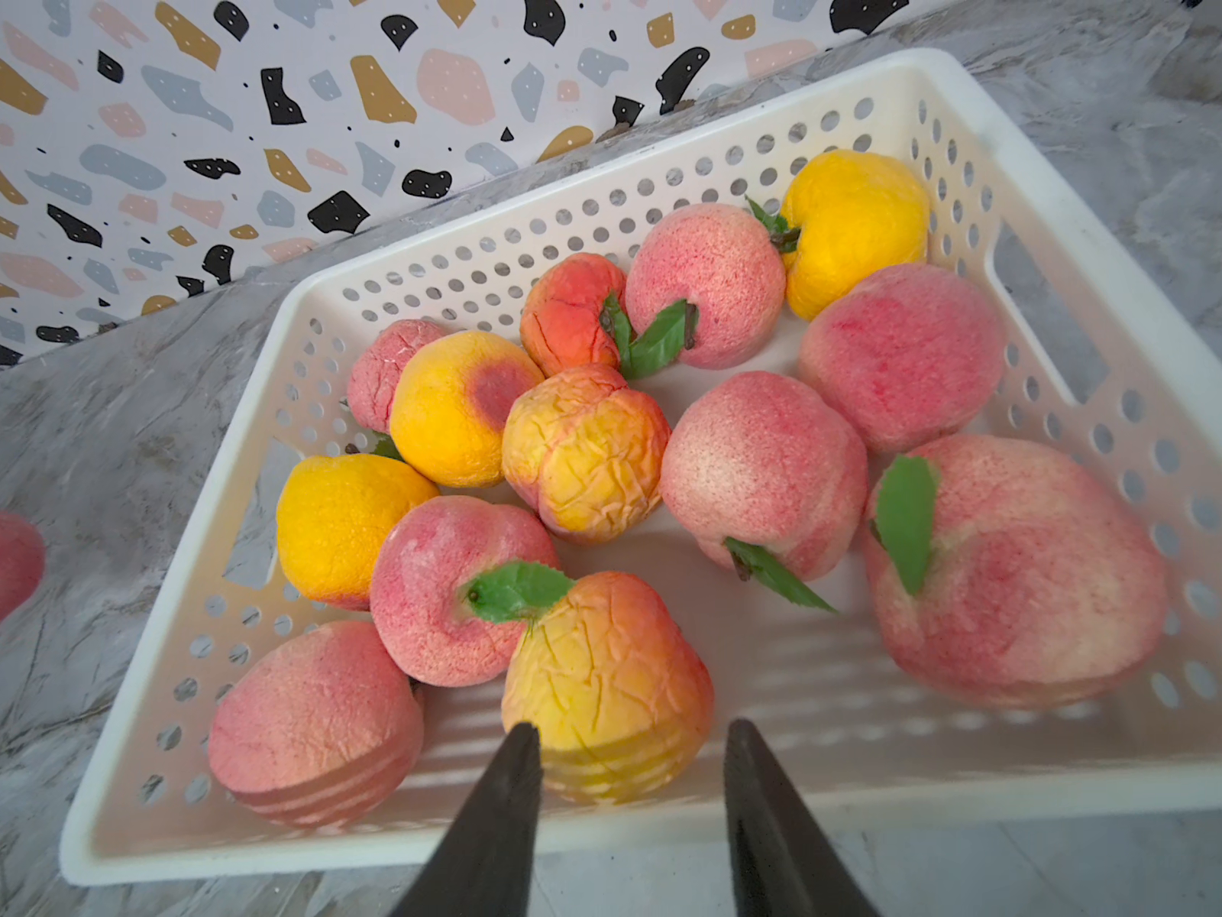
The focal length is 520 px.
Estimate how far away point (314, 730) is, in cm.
17.3
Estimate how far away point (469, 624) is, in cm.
18.4
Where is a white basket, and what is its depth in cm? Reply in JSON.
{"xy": [1149, 737], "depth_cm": 15.0}
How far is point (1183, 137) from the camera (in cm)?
25.5
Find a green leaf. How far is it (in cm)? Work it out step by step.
Position in the image: (910, 485)
Edges: (875, 521), (932, 527)
Size in pixels = sqrt((932 - 875)^2 + (527 - 521)^2) = 57 px
True size: about 1.5 cm
Distance from the camera = focal length * true size / size in pixels = 520 * 1.5 / 57 = 13.7 cm
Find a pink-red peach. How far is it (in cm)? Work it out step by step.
Position in the image: (767, 456)
Edges: (747, 542), (790, 378)
Size in pixels = sqrt((790 - 747)^2 + (542 - 378)^2) = 170 px
True size: about 5.5 cm
Distance from the camera = focal length * true size / size in pixels = 520 * 5.5 / 170 = 16.8 cm
